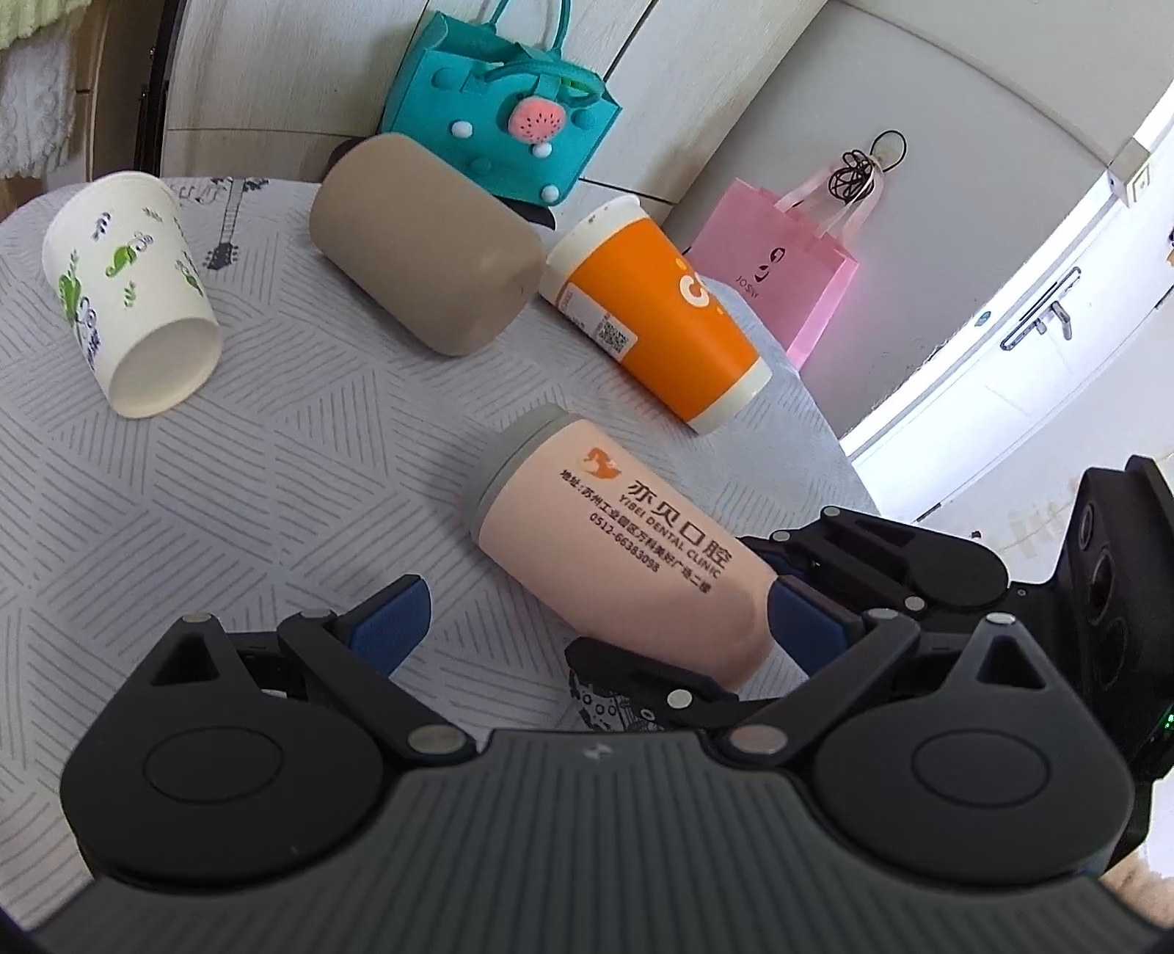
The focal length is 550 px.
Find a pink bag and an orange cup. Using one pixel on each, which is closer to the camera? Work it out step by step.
Pink bag: pixel (784, 263), depth ~ 87.7 cm
Orange cup: pixel (617, 276), depth ~ 28.8 cm
Comparison: 28.8 < 87.7
Closer: orange cup
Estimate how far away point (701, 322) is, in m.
0.29
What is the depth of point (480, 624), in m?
0.19
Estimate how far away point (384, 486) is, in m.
0.20
